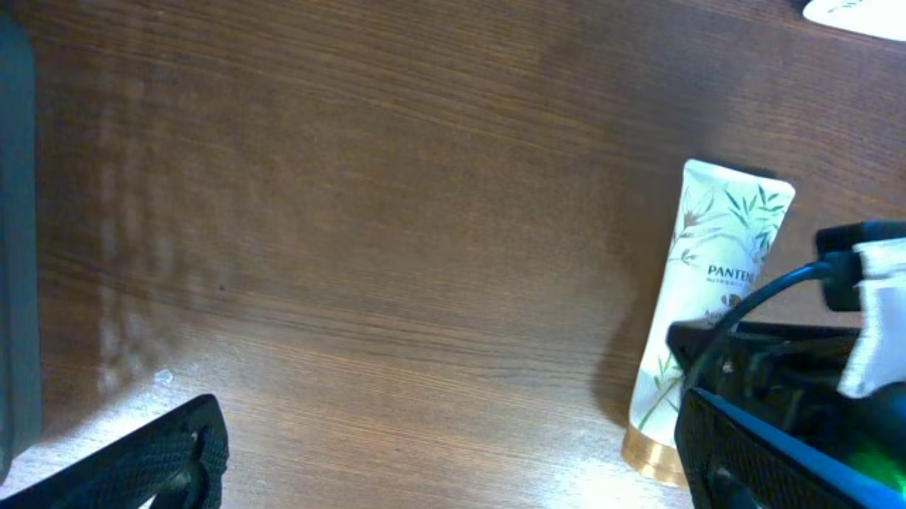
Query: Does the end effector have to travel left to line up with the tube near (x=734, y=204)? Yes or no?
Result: no
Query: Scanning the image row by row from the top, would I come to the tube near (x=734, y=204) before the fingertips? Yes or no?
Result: Yes.
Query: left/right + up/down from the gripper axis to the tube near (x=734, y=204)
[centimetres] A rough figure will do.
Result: You'd move 18 centimetres to the right and 3 centimetres down.
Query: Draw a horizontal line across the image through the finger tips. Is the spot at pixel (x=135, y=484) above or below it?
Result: The spot at pixel (x=135, y=484) appears below the finger tips in the image.
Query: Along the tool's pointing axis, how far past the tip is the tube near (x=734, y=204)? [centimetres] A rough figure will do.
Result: Still 21 centimetres.
